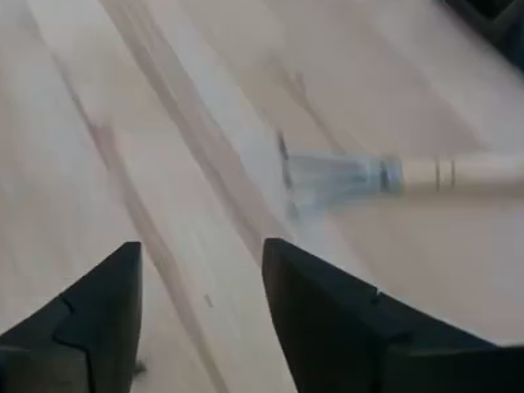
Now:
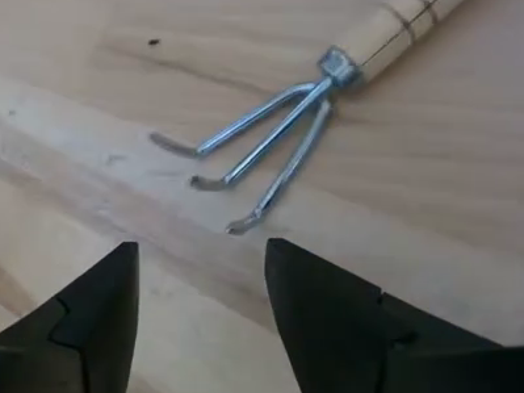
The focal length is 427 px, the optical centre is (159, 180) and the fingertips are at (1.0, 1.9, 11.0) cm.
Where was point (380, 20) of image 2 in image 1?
[429, 167]
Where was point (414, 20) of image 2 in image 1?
[442, 179]
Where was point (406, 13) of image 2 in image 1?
[442, 173]
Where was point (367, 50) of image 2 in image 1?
[412, 176]
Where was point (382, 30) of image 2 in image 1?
[426, 173]
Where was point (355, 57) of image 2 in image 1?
[405, 174]
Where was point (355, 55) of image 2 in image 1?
[406, 174]
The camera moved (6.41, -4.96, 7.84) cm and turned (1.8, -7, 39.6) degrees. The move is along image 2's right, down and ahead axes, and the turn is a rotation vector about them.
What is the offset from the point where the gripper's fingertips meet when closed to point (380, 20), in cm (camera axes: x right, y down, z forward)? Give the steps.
In image 1: (429, 167)
Lens distortion: too large to triangulate
Depth by eye ≈ 12.3 cm
Right of the camera = (x - centre x) * depth / focal length = (380 - 159) * 12.3 / 427 = 6.4 cm
Down from the camera = (y - centre y) * depth / focal length = (20 - 180) * 12.3 / 427 = -4.6 cm
Offset = (right, down, depth) - fingertips = (6.4, -4.6, 12.3) - (1.0, 1.9, 11.0) = (5.4, -6.5, 1.3) cm
If I closed now, would that point be between the fingertips? no
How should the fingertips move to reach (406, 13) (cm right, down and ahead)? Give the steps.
In image 1: (442, 173)
Lens distortion: small
Corrected for the turn = (442, 173) rotated by (-1.8, 7, -39.6) degrees = (444, -26)
Shift in y = -26 - 13 = -39 px
Pixels from centre = -26 - 180 = -206 px
Depth = (focal length * move down - pixels from centre * move ahead) / shift = (427 * (-4.96) - (-206) * 7.84) / (-39) = (-2117.92 - (-1615.04)) / (-39) = -502.88 / (-39) = 12.9 cm
Right of the camera = (x - centre x) * depth / focal length = (406 - 159) * 12.9 / 427 = 7.5 cm
Down from the camera = (y - centre y) * depth / focal length = (13 - 180) * 12.9 / 427 = -5.0 cm
Offset = (right, down, depth) - fingertips = (7.5, -5.0, 12.9) - (1.0, 1.9, 11.0) = (6.5, -6.9, 1.9) cm
If I closed now, would that point be between the fingertips? no
